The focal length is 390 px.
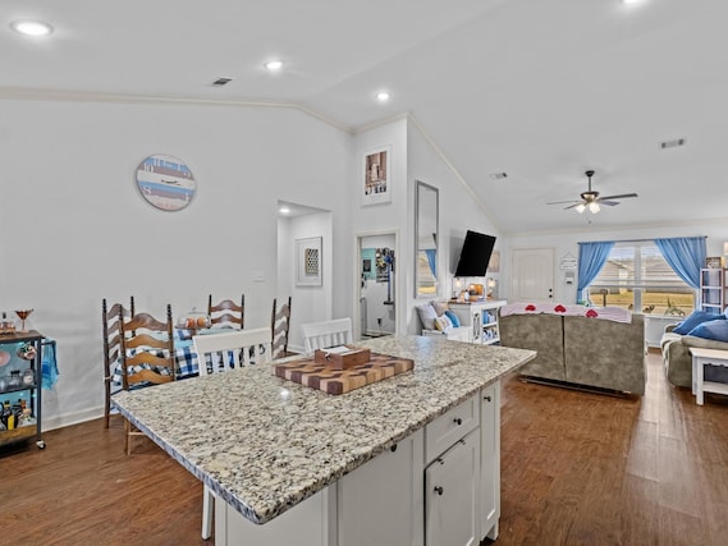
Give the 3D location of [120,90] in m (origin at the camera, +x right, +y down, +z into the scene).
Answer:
(-2.08, -1.56, 3.31)

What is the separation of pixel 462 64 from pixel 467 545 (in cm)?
387

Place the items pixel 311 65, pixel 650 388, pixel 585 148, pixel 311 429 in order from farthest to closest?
pixel 585 148 → pixel 650 388 → pixel 311 65 → pixel 311 429

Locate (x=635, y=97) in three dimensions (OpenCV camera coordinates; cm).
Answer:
(300, -194, 428)

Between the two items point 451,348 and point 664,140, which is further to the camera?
point 664,140

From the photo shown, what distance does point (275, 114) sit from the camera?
4592mm

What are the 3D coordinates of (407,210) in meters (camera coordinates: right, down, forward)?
(0.56, -0.81, 5.01)

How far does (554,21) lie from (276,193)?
317 centimetres

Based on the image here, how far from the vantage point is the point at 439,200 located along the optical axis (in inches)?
231

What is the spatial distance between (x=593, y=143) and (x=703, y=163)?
1.48 meters

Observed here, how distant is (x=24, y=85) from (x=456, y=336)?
16.8 ft

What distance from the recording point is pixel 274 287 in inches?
183

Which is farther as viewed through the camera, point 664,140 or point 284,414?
point 664,140

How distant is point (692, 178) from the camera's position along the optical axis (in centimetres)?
547

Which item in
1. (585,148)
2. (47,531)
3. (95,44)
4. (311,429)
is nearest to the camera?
(311,429)

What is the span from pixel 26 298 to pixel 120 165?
1.33 metres

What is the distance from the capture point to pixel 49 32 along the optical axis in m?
2.18

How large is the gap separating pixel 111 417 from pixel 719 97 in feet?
22.0

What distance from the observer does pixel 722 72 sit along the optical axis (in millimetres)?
3767

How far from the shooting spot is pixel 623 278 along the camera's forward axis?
741 centimetres

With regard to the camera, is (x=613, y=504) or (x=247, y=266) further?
(x=247, y=266)

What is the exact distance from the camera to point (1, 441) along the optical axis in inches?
102

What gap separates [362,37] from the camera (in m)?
2.87
